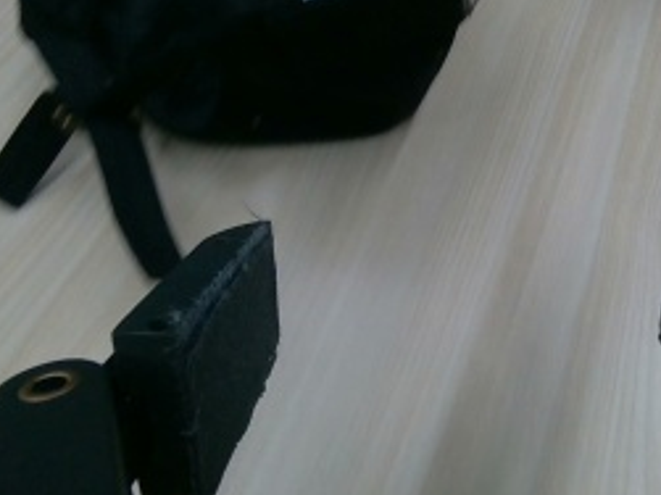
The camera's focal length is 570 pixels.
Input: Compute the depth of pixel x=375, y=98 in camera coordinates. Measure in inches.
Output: 9 inches
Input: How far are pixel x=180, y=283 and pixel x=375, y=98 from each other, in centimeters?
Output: 16 centimeters
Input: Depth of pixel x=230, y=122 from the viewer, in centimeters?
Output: 25 centimeters
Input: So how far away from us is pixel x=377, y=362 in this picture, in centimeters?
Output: 19 centimeters
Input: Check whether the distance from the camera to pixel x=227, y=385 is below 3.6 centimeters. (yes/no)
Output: no
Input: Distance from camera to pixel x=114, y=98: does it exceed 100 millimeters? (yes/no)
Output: yes
